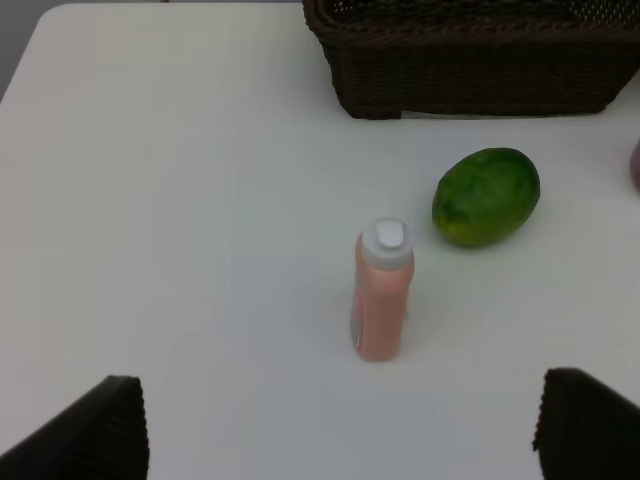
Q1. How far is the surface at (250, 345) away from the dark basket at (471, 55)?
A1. ~10.9 in

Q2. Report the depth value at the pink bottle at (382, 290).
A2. ~13.0 in

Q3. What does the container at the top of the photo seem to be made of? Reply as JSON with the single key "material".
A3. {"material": "woven wicker"}

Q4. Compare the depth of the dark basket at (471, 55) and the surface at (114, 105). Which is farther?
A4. The surface at (114, 105)

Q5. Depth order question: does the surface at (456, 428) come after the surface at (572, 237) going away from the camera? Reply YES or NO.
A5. NO

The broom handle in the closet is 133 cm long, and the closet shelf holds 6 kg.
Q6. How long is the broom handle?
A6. 133 cm

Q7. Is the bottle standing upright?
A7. Yes, it's upright.

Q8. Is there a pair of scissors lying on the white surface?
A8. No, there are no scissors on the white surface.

